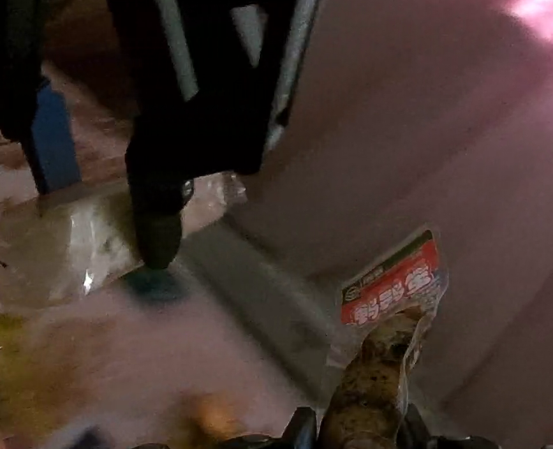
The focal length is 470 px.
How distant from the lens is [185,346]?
0.25 m

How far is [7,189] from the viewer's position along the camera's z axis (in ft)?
0.84

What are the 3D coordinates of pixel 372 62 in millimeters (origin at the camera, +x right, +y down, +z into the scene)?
(123, -225, 617)

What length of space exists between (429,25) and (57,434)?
0.64 meters

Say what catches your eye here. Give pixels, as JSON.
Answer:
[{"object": "red label", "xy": [393, 298]}]

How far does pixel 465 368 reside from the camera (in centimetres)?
52.3

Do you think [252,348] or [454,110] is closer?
[252,348]

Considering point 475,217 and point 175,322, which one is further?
point 475,217

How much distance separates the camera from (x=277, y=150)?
637mm

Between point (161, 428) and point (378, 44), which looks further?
point (378, 44)

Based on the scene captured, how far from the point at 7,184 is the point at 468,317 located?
49.5cm

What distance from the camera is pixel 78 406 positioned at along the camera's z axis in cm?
18.6

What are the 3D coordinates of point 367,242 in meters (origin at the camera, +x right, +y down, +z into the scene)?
(0.113, 0.022, 0.583)

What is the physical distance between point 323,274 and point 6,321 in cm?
44.3

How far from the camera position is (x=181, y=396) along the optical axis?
0.720 feet

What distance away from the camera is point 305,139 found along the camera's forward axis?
0.63m

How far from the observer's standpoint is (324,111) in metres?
0.62

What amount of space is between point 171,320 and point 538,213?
1.461 ft
